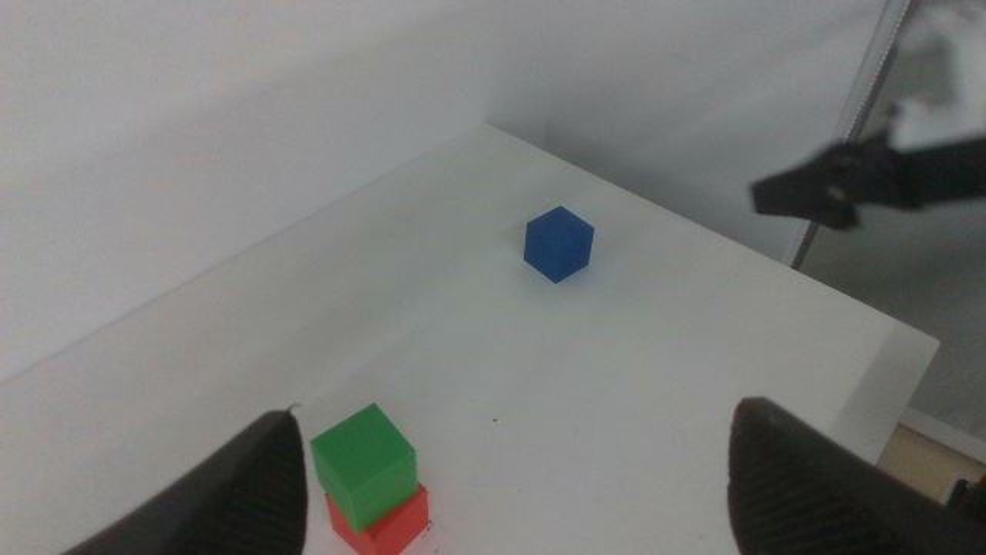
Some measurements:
(1) If the green cube at pixel <364, 457> is ranked as more distant from the camera than the blue cube at pixel <560, 233>, is that ranking correct or wrong?
A) correct
B) wrong
Solution: B
(2) If the blue cube at pixel <560, 233> gets picked up only if it is not closer to the camera than the green cube at pixel <364, 457>, does the blue cube at pixel <560, 233> get picked up?
A) no
B) yes
Solution: B
(3) Assuming the lens faces south, is the green cube at pixel <364, 457> east or west of the blue cube at pixel <560, 233>?
A) east
B) west
Solution: A
(4) Looking at a see-through print of this image from the printed side, is the green cube at pixel <364, 457> to the left or right of the blue cube at pixel <560, 233>?
A) left
B) right
Solution: A
